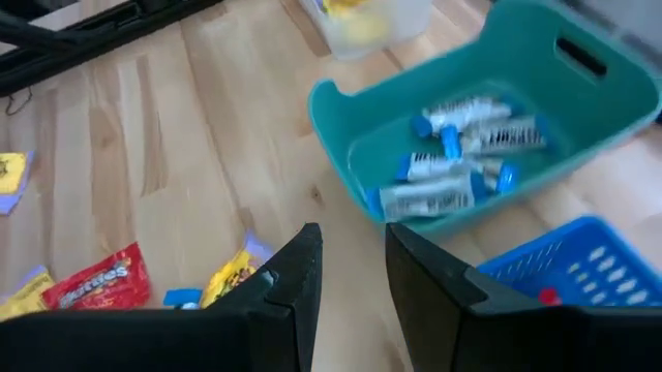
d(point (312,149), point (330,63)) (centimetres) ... 11.8
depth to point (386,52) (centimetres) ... 37.3
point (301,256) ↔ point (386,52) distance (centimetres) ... 34.3
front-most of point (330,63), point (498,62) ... point (498,62)
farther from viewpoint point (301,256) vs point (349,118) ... point (349,118)
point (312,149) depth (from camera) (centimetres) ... 32.6
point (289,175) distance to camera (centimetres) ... 31.7
